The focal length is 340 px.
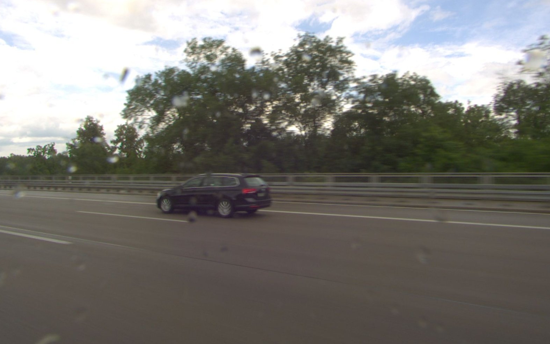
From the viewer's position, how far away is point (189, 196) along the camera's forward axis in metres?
12.2

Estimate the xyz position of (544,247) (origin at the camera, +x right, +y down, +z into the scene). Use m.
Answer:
(5.31, 1.43, 6.95)

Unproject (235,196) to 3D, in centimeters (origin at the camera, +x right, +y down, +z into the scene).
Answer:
(-132, 77, 1132)

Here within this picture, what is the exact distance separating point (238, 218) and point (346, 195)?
26.8 feet

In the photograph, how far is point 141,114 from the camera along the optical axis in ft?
121

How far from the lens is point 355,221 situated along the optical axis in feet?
34.1

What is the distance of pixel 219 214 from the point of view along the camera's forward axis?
40.0ft

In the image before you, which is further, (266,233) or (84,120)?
(84,120)

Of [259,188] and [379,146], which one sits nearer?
[259,188]

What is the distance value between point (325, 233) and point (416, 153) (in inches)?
932

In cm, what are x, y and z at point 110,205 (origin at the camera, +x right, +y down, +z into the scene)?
(-752, 147, 1540)

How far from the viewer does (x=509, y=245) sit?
23.4 feet

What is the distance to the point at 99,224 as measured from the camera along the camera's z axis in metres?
9.67

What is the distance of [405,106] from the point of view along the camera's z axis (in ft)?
118

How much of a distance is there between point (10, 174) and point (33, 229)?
38150 millimetres

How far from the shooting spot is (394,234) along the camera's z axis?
8.35 m

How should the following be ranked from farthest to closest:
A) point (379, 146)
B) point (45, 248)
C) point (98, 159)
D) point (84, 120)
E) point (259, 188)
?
point (84, 120) → point (98, 159) → point (379, 146) → point (259, 188) → point (45, 248)

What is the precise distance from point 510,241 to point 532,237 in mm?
1130

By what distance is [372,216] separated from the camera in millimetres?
11893

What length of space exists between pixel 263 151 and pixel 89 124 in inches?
2003

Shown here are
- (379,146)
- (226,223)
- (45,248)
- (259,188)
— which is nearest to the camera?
(45,248)

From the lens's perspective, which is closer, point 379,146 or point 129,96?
point 379,146

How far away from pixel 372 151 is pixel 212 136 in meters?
14.9
